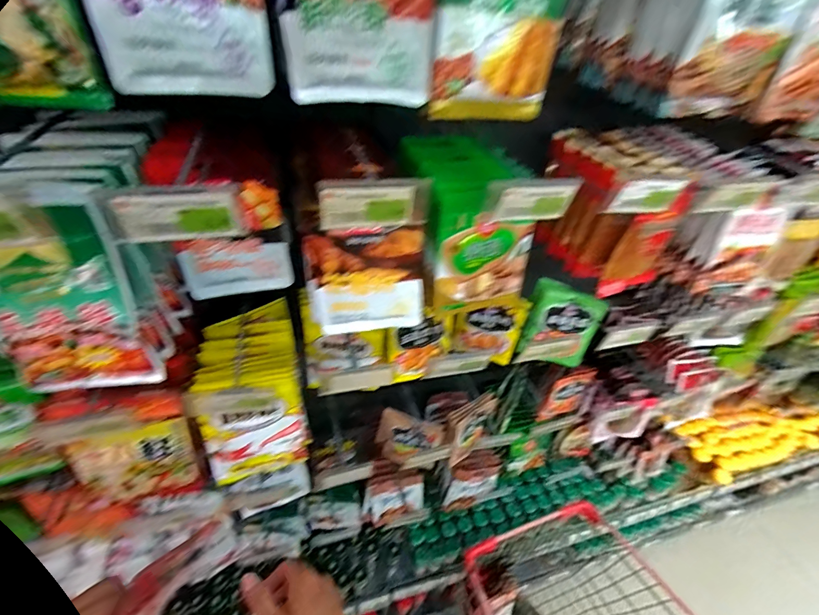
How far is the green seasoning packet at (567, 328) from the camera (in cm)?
74.5
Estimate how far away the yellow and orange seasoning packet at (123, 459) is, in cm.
52.5
